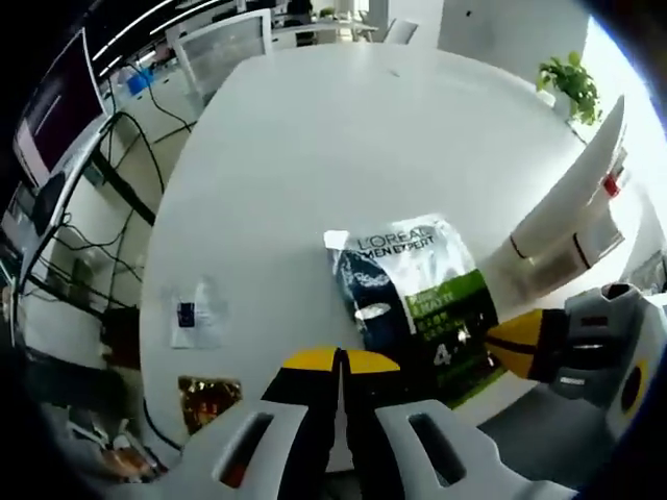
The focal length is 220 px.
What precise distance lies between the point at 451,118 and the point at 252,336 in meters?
0.399

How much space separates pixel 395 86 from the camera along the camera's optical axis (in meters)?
0.340

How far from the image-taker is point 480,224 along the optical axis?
182 mm

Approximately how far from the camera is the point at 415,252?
0.557 ft

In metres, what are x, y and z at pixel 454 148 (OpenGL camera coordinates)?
(0.153, 0.132, -0.239)

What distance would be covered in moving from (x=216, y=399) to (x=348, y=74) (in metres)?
0.581

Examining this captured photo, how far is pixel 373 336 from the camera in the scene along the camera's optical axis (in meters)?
0.142

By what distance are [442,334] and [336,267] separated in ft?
0.314

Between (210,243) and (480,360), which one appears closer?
(480,360)

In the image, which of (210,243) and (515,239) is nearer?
(515,239)

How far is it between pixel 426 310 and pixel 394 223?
0.259 feet

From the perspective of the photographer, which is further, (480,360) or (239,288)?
(239,288)

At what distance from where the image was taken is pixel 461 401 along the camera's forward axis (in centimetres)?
11.4

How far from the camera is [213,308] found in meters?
0.159

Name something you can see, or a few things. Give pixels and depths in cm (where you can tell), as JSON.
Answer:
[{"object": "gold-brown sachet", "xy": [208, 398], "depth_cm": 12.3}, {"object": "white counter", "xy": [344, 135], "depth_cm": 25.1}, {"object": "white storage box", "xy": [568, 203]}, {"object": "small clear sachet", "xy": [194, 313]}, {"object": "flat skincare pouch", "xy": [422, 313], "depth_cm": 14.6}]

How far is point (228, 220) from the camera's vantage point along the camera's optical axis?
19.9 centimetres

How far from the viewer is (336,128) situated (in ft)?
0.854

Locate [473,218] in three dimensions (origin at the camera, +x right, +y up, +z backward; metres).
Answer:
(0.133, 0.031, -0.186)
